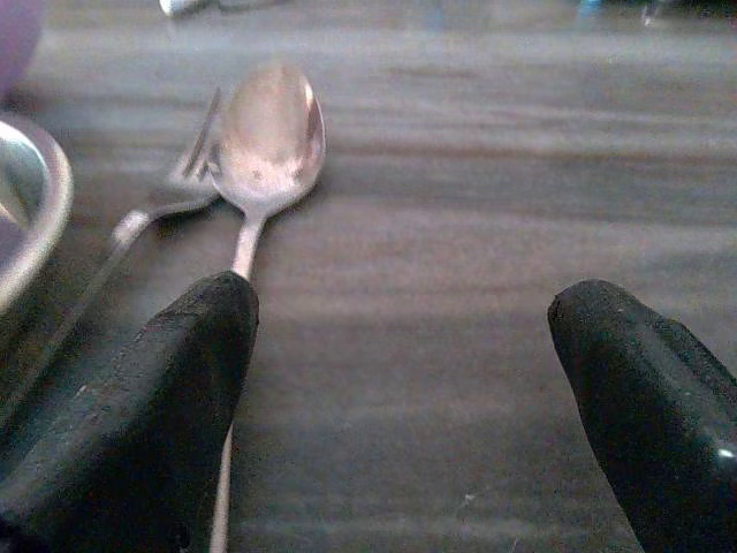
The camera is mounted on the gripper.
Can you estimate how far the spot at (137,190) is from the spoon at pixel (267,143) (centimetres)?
4.6 centimetres.
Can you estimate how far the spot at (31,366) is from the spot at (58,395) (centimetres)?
0.9 centimetres.
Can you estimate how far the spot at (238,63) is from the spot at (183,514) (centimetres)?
21.5 centimetres.
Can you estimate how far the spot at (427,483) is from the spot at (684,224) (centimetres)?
11.6 centimetres.
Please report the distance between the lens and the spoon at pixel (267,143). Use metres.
0.160 metres.
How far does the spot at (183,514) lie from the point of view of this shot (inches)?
2.7 inches.
